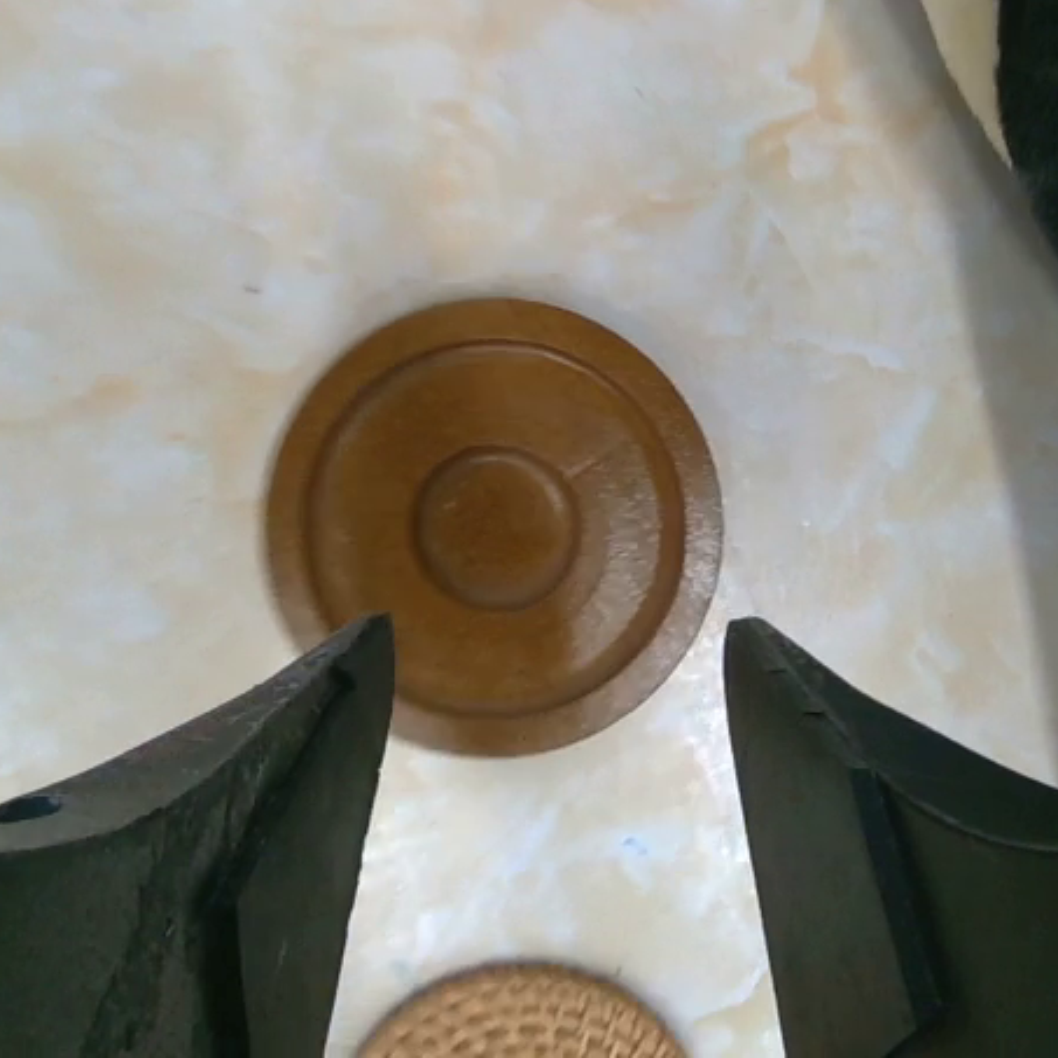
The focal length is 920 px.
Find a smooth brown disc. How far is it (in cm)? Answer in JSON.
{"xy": [496, 479], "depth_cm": 22.1}
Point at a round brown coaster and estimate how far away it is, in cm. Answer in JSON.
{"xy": [500, 1010], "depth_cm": 23.4}
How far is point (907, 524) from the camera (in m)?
0.244
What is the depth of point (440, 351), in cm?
21.5
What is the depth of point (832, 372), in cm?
23.9
